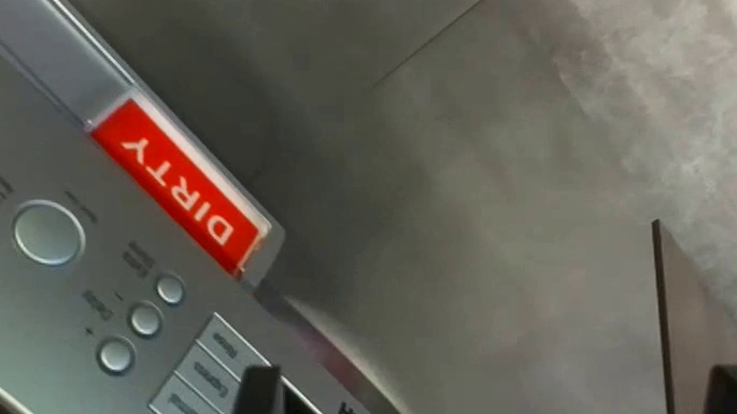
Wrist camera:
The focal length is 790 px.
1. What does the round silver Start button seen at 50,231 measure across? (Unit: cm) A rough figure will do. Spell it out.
Two centimetres
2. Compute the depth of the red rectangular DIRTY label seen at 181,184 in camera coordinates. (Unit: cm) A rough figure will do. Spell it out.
Thirty-one centimetres
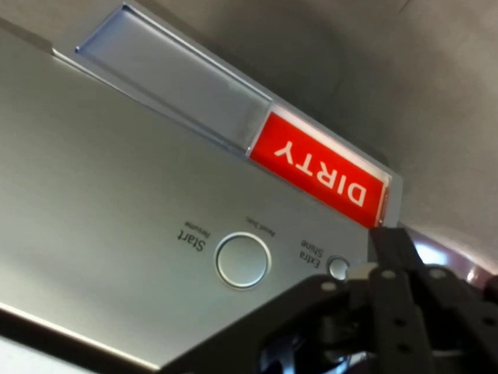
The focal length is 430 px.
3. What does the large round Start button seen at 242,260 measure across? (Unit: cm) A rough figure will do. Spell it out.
Two centimetres
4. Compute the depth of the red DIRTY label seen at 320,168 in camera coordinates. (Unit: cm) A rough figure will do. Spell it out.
Twenty-two centimetres
